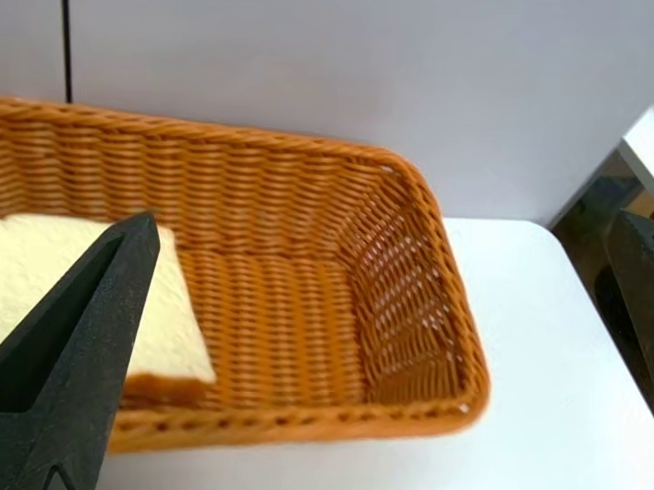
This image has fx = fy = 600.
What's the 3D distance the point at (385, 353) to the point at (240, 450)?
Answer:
10.2cm.
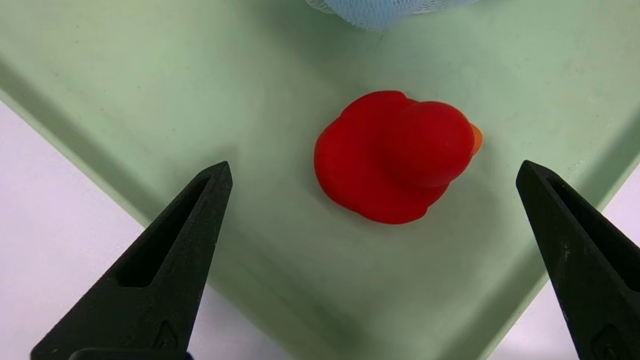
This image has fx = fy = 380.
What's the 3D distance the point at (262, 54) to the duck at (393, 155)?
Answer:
6.8cm.
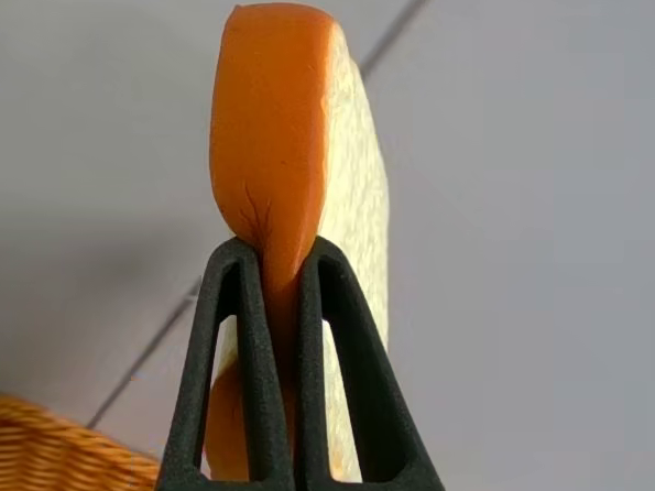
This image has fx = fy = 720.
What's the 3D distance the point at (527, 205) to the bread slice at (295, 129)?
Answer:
22.4cm.
